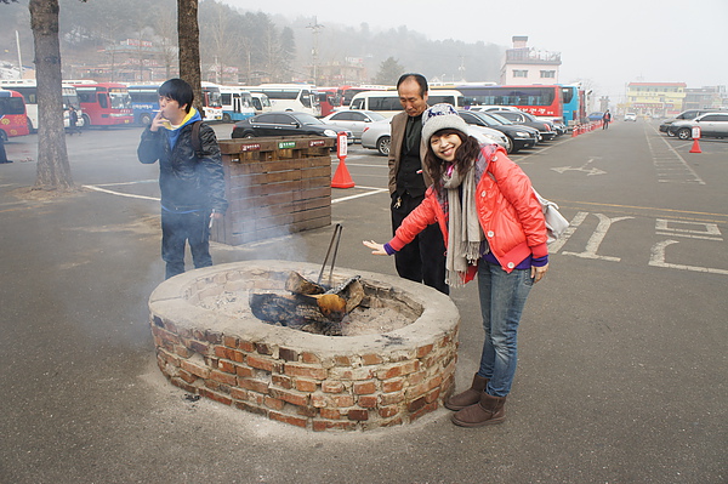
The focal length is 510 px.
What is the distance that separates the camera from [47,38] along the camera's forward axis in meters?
9.50

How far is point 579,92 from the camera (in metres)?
45.0

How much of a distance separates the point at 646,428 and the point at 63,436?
315cm

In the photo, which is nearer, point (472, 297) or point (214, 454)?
point (214, 454)

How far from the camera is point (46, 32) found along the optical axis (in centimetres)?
946

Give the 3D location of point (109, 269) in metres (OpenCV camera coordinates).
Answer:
(-2.73, 0.30, 5.53)

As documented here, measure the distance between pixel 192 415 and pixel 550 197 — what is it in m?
9.58

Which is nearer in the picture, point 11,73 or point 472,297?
point 472,297

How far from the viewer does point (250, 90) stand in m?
45.9

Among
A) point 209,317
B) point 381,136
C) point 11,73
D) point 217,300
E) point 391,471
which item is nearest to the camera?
point 391,471

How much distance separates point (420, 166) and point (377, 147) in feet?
51.2

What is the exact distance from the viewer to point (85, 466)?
246 cm

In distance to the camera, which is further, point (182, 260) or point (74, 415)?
point (182, 260)

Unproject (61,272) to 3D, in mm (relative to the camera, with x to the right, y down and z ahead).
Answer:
(-3188, 319, 5422)

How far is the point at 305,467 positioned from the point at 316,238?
4778 mm

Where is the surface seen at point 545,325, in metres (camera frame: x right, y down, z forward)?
(1.52, 0.70, 4.32)

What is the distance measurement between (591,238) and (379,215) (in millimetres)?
3295

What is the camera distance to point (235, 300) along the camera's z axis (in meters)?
3.93

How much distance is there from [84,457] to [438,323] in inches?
77.2

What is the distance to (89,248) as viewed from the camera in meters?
6.38

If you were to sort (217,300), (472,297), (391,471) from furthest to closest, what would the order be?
(472,297)
(217,300)
(391,471)

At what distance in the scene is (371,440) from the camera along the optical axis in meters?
2.69

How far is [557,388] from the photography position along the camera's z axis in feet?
10.8
